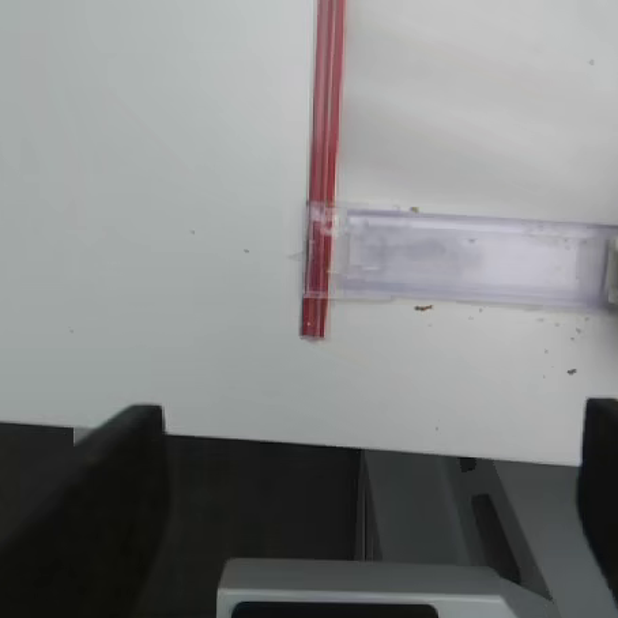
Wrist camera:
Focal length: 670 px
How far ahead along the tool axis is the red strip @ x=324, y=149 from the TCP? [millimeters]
162 mm

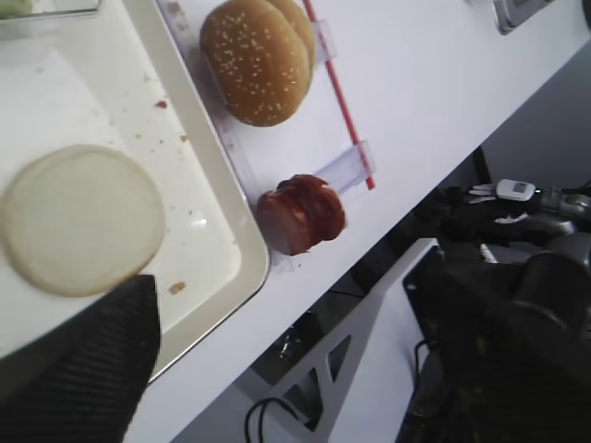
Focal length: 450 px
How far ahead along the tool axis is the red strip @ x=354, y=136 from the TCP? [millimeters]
370 mm

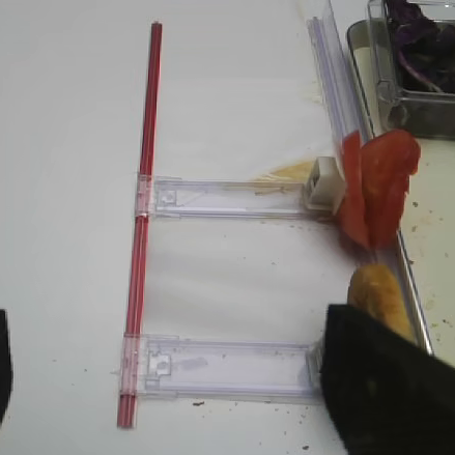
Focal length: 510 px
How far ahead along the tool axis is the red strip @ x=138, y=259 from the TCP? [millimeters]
238 mm

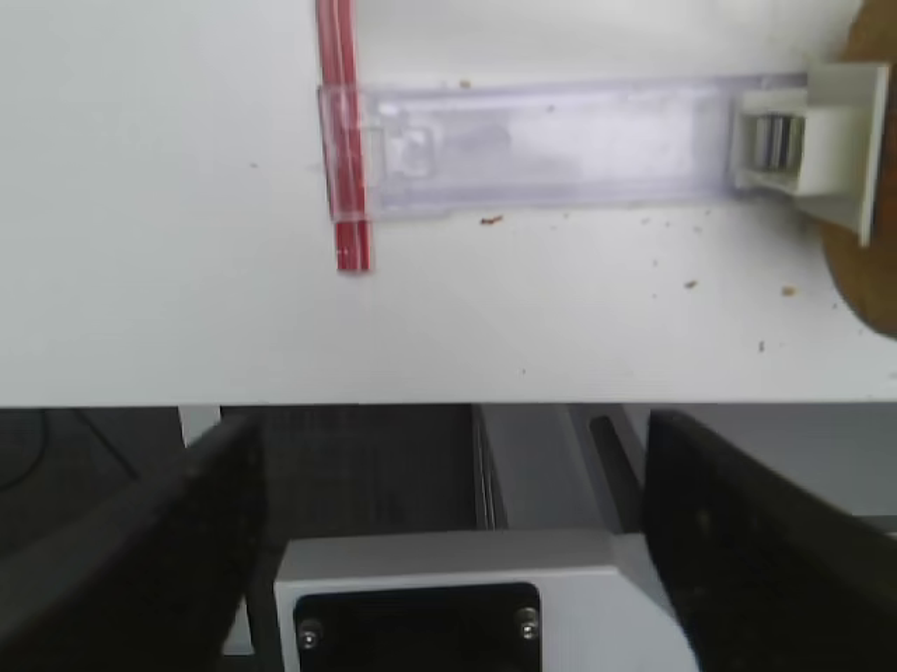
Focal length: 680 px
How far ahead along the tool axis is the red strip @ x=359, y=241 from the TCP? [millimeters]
111 mm

